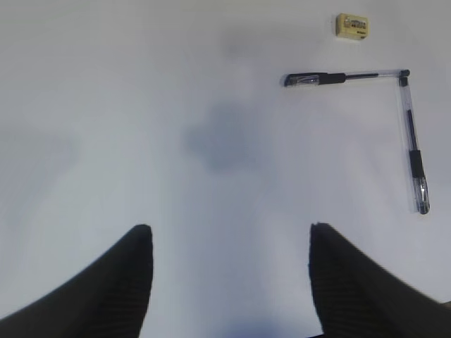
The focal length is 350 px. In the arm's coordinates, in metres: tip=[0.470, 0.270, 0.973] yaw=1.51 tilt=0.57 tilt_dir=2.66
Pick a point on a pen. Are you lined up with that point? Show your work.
Pen: at (304, 79)
Spot straight below the gripper: (173, 223)
Gap right in the image ≈ 0.130 m
Gap up in the image ≈ 0.146 m
Image right, in the arm's axes = (cos(yaw), sin(yaw)) = (cos(1.51), sin(1.51)) = (0.061, 0.998)
Image up, in the arm's axes = (-sin(yaw), cos(yaw)) = (-0.998, 0.061)
Move = gap right × image right + gap up × image up = 0.130 × (0.061, 0.998) + 0.146 × (-0.998, 0.061) = (-0.138, 0.139) m
New position = tip + move = (0.470, 0.270) + (-0.138, 0.139) = (0.332, 0.409) m
Length of the move = √((-0.138)² + 0.139²) = 0.196 m
Lined up (within 0.02 m)? 0.196 ≥ 0.02, so no
